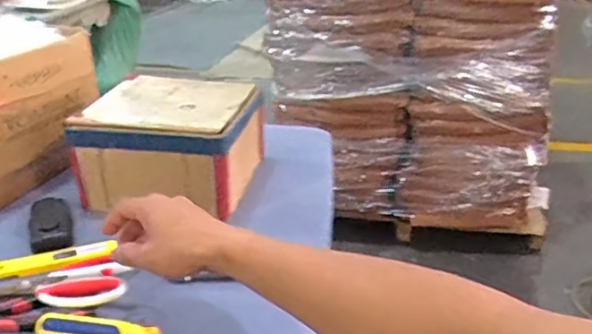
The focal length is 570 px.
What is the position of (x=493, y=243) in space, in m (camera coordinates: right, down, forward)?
(0.688, 0.265, 1.998)

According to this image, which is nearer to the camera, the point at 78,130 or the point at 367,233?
the point at 78,130

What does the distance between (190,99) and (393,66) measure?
3.742 ft

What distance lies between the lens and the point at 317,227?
837mm

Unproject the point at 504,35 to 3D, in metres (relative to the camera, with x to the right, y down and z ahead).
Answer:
(0.628, -0.395, 1.720)

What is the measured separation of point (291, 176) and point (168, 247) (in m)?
0.434

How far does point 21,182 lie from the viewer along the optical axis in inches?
31.30

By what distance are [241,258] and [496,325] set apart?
0.198m

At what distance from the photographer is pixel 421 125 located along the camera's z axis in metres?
1.871

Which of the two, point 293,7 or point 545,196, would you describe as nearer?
point 293,7

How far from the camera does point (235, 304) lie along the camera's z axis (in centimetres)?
59.5

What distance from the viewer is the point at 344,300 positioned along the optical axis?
406mm

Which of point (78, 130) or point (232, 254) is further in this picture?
point (78, 130)

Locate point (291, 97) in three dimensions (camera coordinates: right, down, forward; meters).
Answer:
(-0.017, -0.235, 1.929)

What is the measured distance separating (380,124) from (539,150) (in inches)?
20.61

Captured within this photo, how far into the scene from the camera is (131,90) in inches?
32.78

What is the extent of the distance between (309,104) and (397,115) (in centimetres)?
29.2

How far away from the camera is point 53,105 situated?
2.736 ft

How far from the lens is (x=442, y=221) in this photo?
1981 millimetres

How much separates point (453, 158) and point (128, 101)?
4.312ft

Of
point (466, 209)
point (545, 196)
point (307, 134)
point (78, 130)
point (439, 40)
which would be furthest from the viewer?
point (545, 196)

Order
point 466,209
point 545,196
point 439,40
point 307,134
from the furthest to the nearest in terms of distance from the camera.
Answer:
point 545,196, point 466,209, point 439,40, point 307,134

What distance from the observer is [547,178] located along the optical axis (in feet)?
8.570
